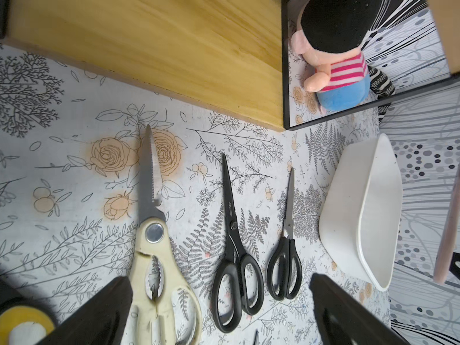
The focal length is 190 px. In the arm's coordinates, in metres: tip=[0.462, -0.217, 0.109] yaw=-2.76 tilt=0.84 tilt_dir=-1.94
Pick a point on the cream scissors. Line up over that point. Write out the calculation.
Cream scissors: pixel (153, 239)
Where the gripper would land: (156, 247)
Gap right in the image ~ -0.004 m
Gap up in the image ~ 0.007 m
Image right, in the arm's axes = (cos(yaw), sin(yaw)) = (cos(-2.76), sin(-2.76)) = (-0.928, -0.372)
Image up, in the arm's axes = (-sin(yaw), cos(yaw)) = (0.372, -0.928)
Move = gap right * image right + gap up * image up = -0.004 * (-0.928, -0.372) + 0.007 * (0.372, -0.928) = (0.006, -0.005) m
New position = tip + move = (0.462, -0.217) + (0.006, -0.005) = (0.468, -0.222) m
Distance to move = sqrt(0.006**2 + (-0.005)**2) = 0.008 m
Lined up before moving (within 0.02 m)? 0.008 < 0.02, so yes
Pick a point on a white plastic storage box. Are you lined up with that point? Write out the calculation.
White plastic storage box: pixel (362, 209)
Where the gripper would land: (156, 247)
Gap right in the image ~ 0.281 m
Gap up in the image ~ 0.022 m
Image right, in the arm's axes = (cos(yaw), sin(yaw)) = (cos(-2.76), sin(-2.76)) = (-0.928, -0.372)
Image up, in the arm's axes = (-sin(yaw), cos(yaw)) = (0.372, -0.928)
Move = gap right * image right + gap up * image up = 0.281 * (-0.928, -0.372) + 0.022 * (0.372, -0.928) = (-0.253, -0.125) m
New position = tip + move = (0.462, -0.217) + (-0.253, -0.125) = (0.209, -0.342) m
Distance to move = sqrt((-0.253)**2 + (-0.125)**2) = 0.282 m
Lined up (within 0.02 m)? 0.282 >= 0.02, so no
